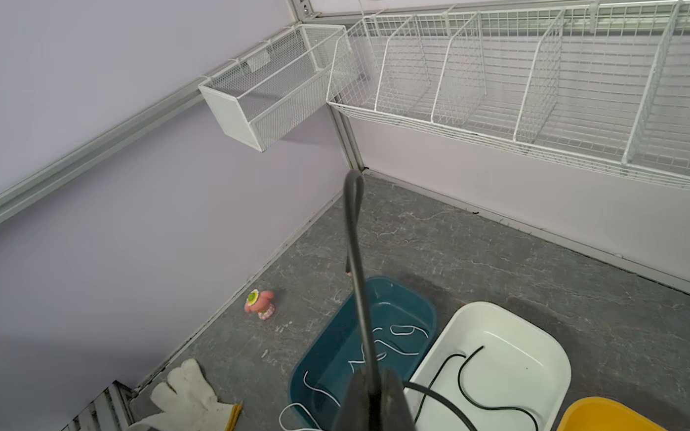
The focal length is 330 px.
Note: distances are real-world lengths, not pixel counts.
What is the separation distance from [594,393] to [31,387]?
90.6 centimetres

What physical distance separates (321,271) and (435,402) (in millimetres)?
346

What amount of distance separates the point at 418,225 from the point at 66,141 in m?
0.646

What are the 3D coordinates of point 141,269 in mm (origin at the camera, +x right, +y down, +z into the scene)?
(-394, 96, 689)

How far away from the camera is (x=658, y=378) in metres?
0.420

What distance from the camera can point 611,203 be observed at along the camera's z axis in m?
0.508

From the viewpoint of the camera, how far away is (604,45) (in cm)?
37.8

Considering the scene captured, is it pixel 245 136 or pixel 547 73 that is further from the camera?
pixel 245 136

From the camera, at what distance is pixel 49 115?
53.5cm

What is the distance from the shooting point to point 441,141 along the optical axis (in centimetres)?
70.1

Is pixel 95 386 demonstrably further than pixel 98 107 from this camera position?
Yes

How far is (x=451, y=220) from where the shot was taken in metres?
0.721

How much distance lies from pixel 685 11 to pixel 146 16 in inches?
28.85

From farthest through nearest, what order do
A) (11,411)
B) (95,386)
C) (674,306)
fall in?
(95,386)
(11,411)
(674,306)

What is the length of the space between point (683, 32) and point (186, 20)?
72.0 centimetres

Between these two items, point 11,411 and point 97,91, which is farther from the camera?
point 11,411

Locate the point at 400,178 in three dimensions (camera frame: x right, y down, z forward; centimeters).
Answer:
(15.6, -9.6, 89.6)

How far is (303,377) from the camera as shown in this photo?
561mm

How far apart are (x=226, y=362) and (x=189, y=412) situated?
9.1 centimetres

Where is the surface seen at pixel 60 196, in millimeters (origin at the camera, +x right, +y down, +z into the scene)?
(-452, -31, 572)

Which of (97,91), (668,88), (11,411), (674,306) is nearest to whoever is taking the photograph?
(668,88)

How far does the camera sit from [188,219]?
28.34 inches

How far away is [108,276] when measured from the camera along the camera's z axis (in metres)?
0.656
